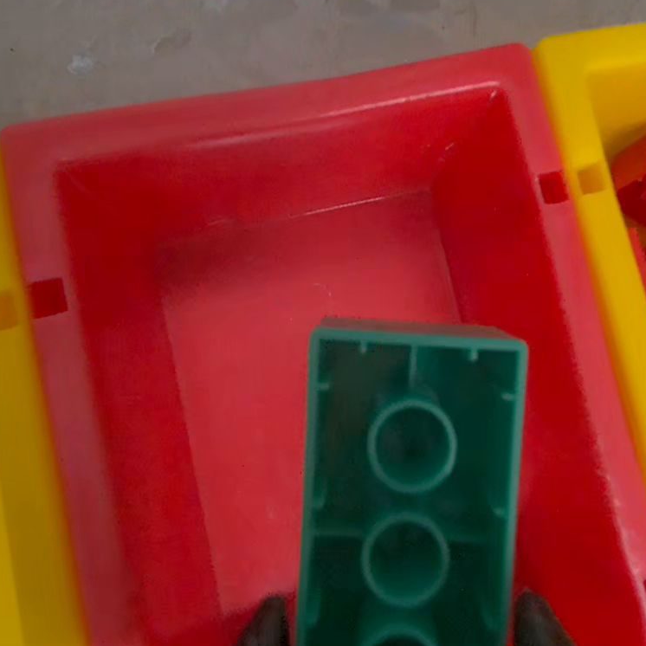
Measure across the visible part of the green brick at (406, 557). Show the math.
Physical span ~ 3.1 cm
Opposite edges: (302, 552), (513, 564)
Apparent span = sqrt((513 - 302)**2 + (564 - 552)**2) = 211 px
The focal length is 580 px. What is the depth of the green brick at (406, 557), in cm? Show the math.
Depth = focal length * physical span / apparent span = 580 * 3.1 / 211 = 8.5 cm
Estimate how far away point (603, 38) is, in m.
0.144
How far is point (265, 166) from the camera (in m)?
0.150
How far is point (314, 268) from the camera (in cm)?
20.2
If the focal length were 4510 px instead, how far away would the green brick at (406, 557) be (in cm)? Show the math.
Depth = focal length * physical span / apparent span = 4510 * 3.1 / 211 = 66.3 cm
